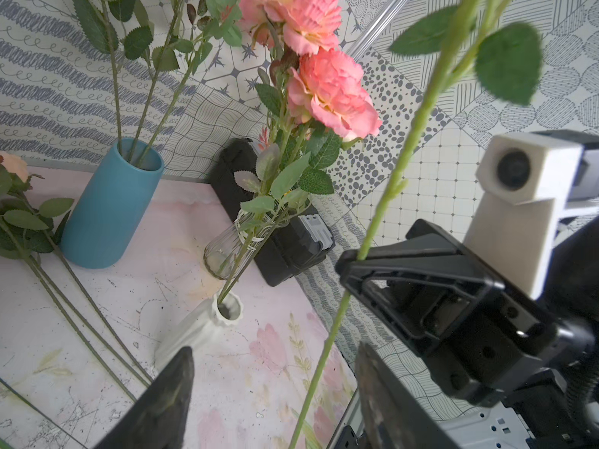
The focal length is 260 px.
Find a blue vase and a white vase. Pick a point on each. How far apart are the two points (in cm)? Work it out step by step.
Blue vase: pixel (114, 202), depth ≈ 36.4 cm
White vase: pixel (202, 327), depth ≈ 35.1 cm
Difference across the image ≈ 20.7 cm
Depth difference = 36.4 - 35.1 = 1.3 cm
Straight-line distance = sqrt(difference across the image^2 + depth difference^2) = sqrt(20.7^2 + 1.3^2) = 20.7 cm
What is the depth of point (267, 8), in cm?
18.1
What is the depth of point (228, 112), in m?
0.70
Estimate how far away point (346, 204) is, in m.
0.81
